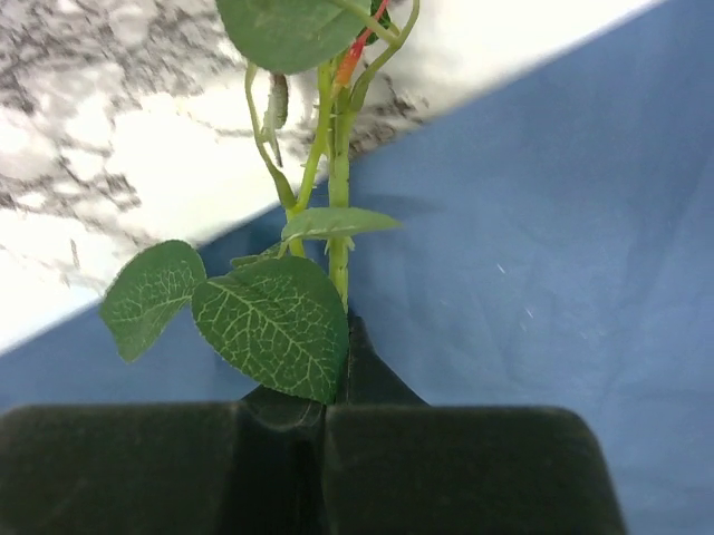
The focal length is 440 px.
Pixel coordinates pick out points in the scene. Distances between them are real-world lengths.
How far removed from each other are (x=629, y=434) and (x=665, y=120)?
0.110 metres

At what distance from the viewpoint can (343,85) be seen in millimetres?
121

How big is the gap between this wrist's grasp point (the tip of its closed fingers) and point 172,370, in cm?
6.8

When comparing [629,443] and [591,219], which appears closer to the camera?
[591,219]

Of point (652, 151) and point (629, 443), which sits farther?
point (629, 443)

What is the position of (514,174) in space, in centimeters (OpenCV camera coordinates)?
(4.8, -2.9, 13.4)

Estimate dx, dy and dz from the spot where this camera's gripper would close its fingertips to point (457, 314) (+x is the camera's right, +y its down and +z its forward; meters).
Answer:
(0.040, -0.004, 0.001)

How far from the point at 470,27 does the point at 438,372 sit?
0.111 m

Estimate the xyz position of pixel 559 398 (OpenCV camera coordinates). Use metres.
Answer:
(0.072, 0.047, 0.157)

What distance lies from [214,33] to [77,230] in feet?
0.264

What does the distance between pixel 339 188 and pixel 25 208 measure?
4.32 inches

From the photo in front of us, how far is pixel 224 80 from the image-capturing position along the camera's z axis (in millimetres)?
131

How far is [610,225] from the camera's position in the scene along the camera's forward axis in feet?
0.451

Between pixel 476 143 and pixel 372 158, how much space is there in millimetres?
32

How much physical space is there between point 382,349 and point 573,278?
69mm

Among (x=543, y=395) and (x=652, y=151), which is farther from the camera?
(x=543, y=395)

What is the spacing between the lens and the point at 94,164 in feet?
0.463

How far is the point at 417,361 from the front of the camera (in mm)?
156

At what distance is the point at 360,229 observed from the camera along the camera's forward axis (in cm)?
11.4

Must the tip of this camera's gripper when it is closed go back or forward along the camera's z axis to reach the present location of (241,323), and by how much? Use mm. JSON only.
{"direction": "back", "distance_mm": 60}

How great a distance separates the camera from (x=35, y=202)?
14.6 cm

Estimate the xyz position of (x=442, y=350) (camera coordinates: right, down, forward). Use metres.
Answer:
(0.029, 0.028, 0.154)

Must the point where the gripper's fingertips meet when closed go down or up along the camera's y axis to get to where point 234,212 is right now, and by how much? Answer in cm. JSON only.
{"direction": "up", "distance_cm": 3.9}

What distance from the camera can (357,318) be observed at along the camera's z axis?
143 mm

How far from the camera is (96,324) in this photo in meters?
0.159
